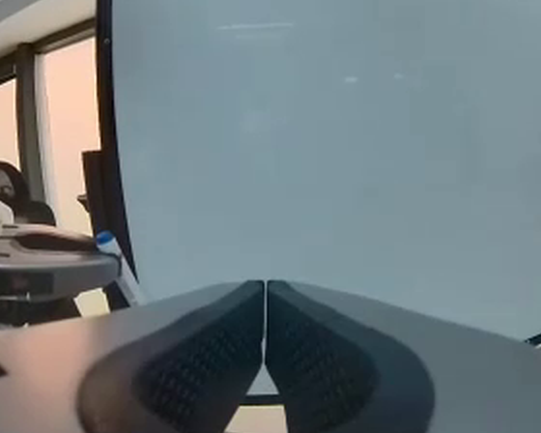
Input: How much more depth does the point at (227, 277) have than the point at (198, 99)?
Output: ~4.9 cm
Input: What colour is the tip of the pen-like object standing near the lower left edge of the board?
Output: The tip of the pen-like object is blue.
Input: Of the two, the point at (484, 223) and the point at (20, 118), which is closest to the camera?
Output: the point at (484, 223)
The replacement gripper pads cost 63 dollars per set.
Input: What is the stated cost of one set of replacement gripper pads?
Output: One set of replacement gripper pads costs 63 dollars.
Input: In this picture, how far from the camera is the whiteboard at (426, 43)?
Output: ~23.8 cm
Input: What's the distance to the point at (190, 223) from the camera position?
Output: ~29.6 cm
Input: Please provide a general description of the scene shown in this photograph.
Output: The view is dominated by a large, pale, blank board with a dark edge on its left side. A pair of closed gripper fingers extends into the frame from the bottom. To the left, windows and some grey and dark equipment are visible.
